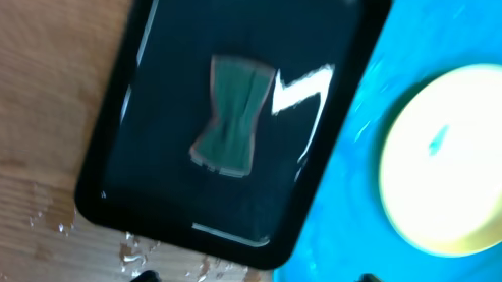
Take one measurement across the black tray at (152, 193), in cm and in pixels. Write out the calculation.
Physical size ≈ 18.9 cm
Opposite edges: (115, 66), (337, 135)
Size in pixels = √((337 − 115)² + (135 − 66)²) = 232 px
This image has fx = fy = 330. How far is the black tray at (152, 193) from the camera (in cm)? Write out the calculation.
Distance from the camera = focal length × physical size ÷ size in pixels = 330 × 18.9 ÷ 232 = 26.9 cm
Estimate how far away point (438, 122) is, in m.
0.32
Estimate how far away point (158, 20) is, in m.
0.27
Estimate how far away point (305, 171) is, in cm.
31.2
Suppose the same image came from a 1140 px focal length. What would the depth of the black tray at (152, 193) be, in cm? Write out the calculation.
Distance from the camera = focal length × physical size ÷ size in pixels = 1140 × 18.9 ÷ 232 = 92.9 cm
